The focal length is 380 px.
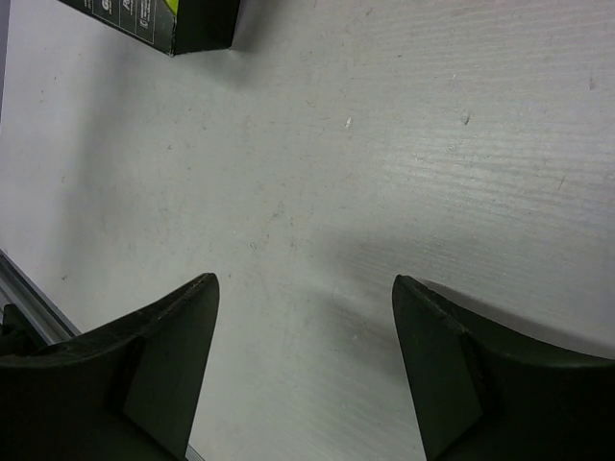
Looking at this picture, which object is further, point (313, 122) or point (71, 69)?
point (71, 69)

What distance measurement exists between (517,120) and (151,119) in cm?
25.5

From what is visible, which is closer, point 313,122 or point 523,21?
point 523,21

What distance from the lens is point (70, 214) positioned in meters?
0.391

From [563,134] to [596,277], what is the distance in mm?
47

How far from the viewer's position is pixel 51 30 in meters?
0.443

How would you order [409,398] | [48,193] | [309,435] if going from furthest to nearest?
[48,193], [309,435], [409,398]

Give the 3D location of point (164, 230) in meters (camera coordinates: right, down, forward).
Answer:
(-0.102, 0.001, 0.275)

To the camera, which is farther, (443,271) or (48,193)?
(48,193)

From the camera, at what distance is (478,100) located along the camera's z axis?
0.460ft

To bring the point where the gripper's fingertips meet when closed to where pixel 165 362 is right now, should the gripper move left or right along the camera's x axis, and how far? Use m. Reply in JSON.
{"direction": "left", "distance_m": 0.033}

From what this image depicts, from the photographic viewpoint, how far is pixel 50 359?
0.061 m

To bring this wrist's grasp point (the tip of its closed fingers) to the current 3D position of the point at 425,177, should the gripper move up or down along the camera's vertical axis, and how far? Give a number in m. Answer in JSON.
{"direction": "up", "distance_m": 0.040}

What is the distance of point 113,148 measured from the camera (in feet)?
1.084

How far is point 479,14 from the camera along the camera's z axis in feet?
0.461

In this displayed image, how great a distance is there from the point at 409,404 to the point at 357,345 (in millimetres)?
32

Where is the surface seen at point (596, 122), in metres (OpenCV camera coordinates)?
(0.091, -0.034, 0.118)

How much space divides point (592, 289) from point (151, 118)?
0.291 m

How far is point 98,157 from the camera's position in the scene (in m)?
0.350

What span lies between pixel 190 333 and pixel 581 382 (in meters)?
0.098

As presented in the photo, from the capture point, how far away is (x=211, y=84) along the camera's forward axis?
244mm

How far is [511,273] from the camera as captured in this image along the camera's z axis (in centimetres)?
13.2

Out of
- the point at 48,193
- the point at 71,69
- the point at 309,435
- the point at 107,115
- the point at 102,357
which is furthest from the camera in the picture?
the point at 48,193

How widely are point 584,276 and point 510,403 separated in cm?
8.0

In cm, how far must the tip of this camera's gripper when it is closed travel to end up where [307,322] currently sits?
4.8

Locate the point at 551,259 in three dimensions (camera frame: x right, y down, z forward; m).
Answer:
(0.081, 0.010, 0.124)

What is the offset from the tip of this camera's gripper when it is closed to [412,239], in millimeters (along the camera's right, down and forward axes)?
(47, -14, 6)
